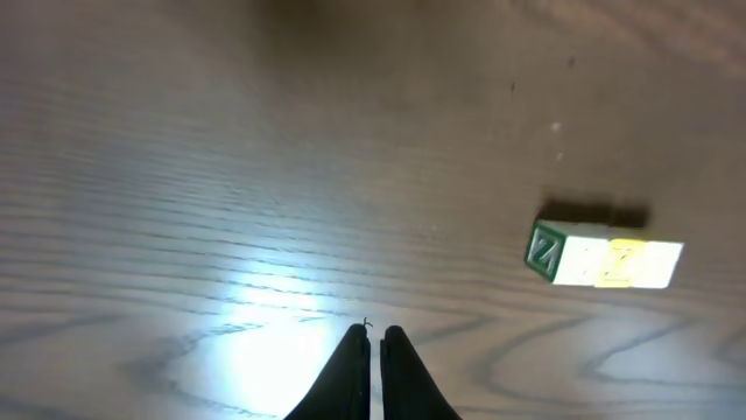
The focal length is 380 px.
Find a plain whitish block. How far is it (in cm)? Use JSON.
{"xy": [581, 254], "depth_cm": 21.8}
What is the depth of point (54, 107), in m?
0.162
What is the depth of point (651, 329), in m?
0.298
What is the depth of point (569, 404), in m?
0.298
